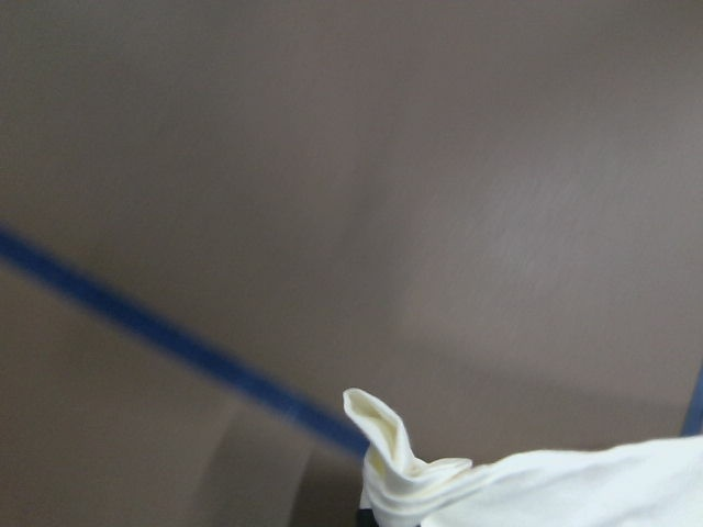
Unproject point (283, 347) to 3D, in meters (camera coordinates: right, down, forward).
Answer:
(-0.026, 0.031, 0.198)

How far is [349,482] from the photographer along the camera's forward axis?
0.643 ft

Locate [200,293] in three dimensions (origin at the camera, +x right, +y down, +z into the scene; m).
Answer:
(-0.058, 0.010, 0.195)

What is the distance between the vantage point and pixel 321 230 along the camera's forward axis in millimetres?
209

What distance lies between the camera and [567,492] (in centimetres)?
20.3

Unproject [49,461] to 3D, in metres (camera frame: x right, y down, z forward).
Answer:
(-0.104, 0.068, 0.176)

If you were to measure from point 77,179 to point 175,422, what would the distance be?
9.8 centimetres

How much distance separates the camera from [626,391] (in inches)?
8.86

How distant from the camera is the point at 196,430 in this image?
0.614ft

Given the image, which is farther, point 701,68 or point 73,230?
point 701,68

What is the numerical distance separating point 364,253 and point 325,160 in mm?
42

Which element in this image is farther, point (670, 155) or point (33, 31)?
point (670, 155)

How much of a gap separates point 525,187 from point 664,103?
0.305 feet

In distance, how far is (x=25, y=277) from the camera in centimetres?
18.4

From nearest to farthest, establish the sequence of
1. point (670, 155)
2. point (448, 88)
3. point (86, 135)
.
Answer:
point (86, 135) → point (448, 88) → point (670, 155)

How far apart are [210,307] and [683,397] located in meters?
0.212

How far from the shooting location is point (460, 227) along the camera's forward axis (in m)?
0.221

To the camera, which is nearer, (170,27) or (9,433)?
(9,433)

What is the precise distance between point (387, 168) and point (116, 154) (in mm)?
108

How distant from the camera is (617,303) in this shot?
0.760ft

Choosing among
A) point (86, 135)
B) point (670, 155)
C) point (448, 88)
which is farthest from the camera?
point (670, 155)

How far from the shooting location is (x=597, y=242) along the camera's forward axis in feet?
0.769

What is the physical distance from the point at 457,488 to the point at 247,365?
91 millimetres
